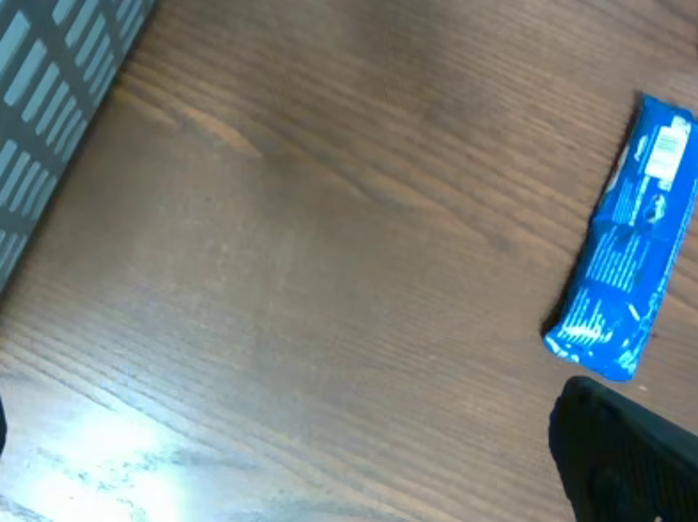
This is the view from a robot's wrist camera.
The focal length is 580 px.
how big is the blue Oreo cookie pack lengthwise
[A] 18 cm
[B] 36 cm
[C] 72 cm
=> [A]
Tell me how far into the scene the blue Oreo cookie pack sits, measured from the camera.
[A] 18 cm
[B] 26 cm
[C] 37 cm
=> [C]
